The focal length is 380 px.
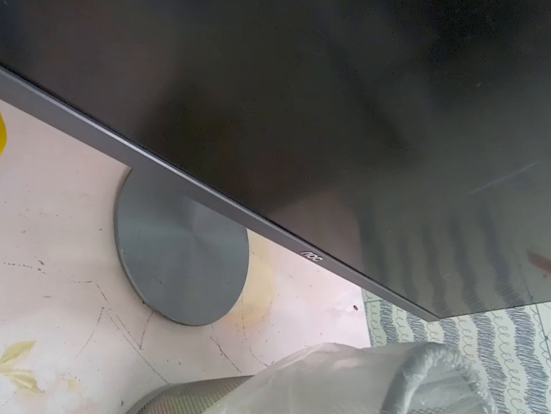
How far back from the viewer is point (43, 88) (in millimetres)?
153

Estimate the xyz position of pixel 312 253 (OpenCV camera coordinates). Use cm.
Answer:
(2.7, 3.5, 31.1)

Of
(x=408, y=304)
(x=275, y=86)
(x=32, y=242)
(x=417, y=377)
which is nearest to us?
(x=275, y=86)

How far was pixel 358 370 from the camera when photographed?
0.214 meters

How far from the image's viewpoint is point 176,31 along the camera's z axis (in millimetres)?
138

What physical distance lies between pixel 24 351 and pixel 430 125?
325 mm

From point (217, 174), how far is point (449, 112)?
0.380 ft

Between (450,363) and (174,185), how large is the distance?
7.96 inches

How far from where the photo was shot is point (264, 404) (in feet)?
0.705

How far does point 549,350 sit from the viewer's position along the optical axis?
0.645 m

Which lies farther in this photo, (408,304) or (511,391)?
(511,391)

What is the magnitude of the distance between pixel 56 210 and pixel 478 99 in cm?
33.3

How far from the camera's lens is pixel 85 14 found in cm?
12.9

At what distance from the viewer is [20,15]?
0.127 meters

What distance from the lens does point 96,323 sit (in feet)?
1.109

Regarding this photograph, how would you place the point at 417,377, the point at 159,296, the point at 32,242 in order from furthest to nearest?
1. the point at 159,296
2. the point at 32,242
3. the point at 417,377

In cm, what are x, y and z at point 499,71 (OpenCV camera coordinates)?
(8.7, -4.9, 16.7)

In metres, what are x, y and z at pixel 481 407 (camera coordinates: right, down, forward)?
(0.145, 0.135, 0.285)

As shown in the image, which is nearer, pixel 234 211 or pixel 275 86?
pixel 275 86

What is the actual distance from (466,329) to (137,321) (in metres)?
0.601

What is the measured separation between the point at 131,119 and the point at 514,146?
0.189 metres

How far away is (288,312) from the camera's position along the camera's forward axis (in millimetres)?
564

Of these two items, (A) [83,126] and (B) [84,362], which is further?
(B) [84,362]
